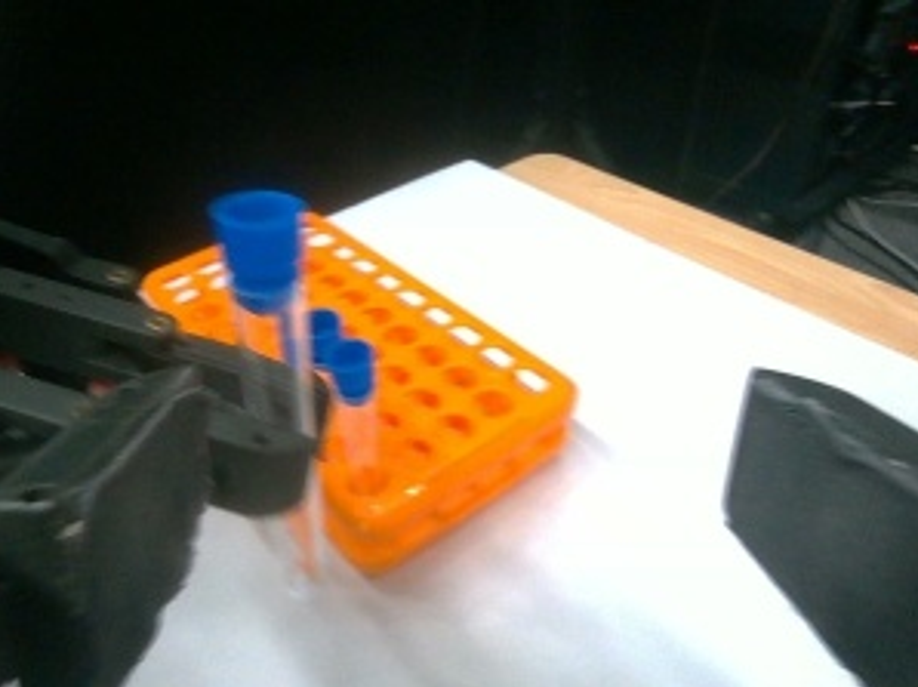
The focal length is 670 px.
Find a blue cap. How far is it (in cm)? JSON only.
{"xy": [254, 214], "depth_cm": 12.4}
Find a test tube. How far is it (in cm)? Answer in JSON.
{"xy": [352, 352], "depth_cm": 22.3}
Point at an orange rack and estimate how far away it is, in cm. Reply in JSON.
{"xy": [475, 402], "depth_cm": 30.2}
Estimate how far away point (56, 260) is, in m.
0.181
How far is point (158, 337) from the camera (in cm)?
16.8
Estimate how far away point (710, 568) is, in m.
0.281
